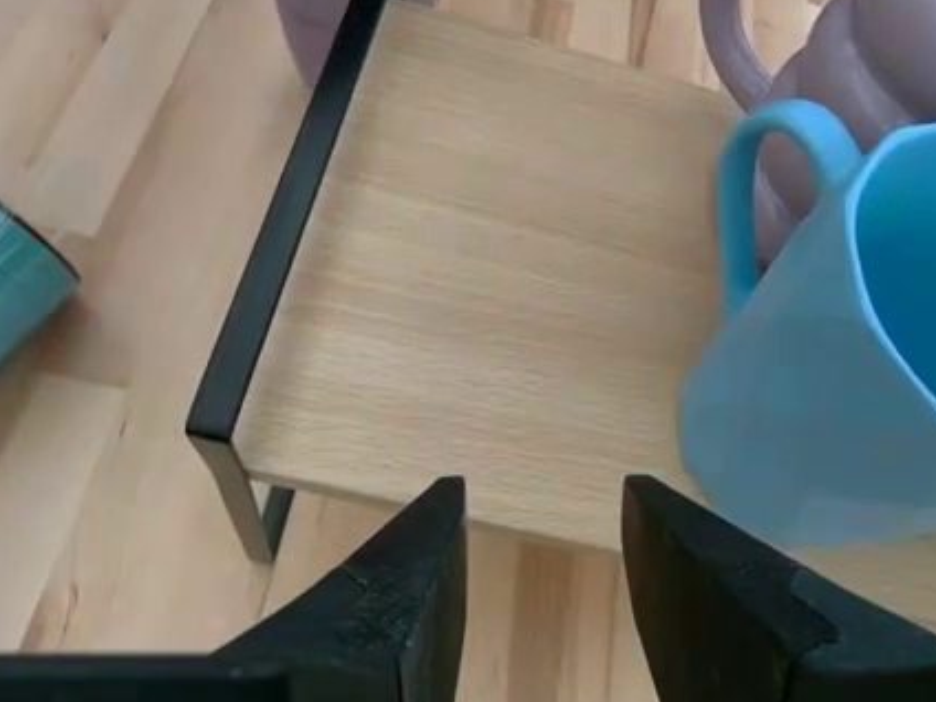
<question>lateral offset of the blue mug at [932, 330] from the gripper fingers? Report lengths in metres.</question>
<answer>right: 0.119</answer>
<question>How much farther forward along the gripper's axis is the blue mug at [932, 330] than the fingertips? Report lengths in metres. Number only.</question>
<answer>0.102</answer>
